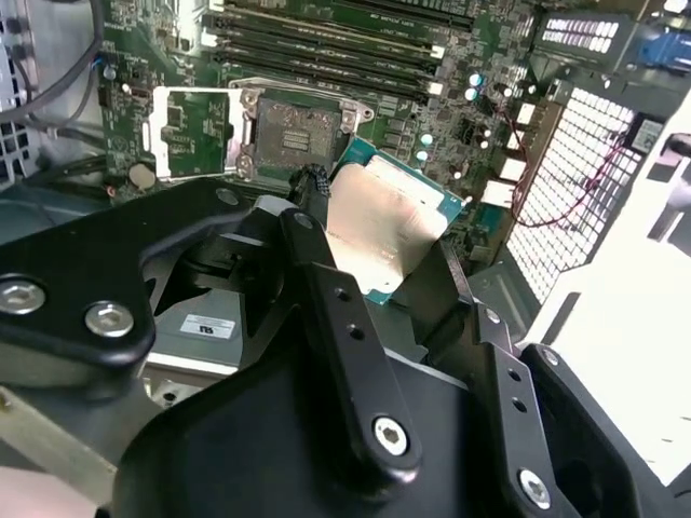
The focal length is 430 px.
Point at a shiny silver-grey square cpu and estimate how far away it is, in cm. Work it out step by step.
Pixel: (379, 231)
Edges: (330, 179), (424, 256)
Size in the image = √((424 - 330)² + (256 - 179)²) = 122 px
True size ≈ 4.5 cm
Distance from the camera = focal length · true size / size in the image = 430 · 4.5 / 122 = 15.9 cm
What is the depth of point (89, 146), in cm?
34.0
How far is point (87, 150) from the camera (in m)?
0.342
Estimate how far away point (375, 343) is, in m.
0.081
